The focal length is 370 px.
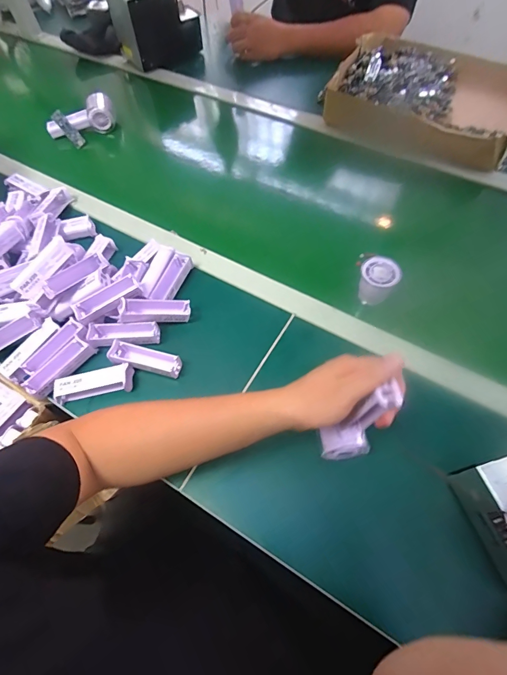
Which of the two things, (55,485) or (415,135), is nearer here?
(55,485)

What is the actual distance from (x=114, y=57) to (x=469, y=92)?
2.940 ft

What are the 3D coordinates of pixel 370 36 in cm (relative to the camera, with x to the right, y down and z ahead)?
(26.9, -69.1, 83.8)

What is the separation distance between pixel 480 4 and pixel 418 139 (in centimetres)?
136.3

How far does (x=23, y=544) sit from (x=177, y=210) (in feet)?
7.329

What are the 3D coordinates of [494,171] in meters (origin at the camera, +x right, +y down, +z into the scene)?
(0.470, -0.323, 0.713)

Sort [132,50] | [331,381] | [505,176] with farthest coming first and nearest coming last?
[132,50], [505,176], [331,381]

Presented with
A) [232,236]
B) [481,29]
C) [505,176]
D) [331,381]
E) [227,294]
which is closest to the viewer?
[331,381]

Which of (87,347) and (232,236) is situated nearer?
(87,347)

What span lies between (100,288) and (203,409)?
27.5cm

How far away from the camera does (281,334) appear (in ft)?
1.817

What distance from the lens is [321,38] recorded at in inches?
35.56

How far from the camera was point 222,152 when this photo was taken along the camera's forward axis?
1286 mm

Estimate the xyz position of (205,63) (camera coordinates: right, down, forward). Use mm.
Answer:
(-128, -736, 980)

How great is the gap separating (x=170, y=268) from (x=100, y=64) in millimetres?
815

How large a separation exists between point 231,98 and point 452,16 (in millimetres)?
1340

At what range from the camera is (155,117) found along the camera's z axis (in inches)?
42.72

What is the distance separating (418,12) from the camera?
5.102 feet

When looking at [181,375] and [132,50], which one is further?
[132,50]

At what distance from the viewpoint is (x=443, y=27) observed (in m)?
1.576

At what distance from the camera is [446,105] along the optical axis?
0.789 m

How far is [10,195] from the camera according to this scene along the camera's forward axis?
2.251 feet

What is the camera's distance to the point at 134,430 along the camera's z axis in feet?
1.289
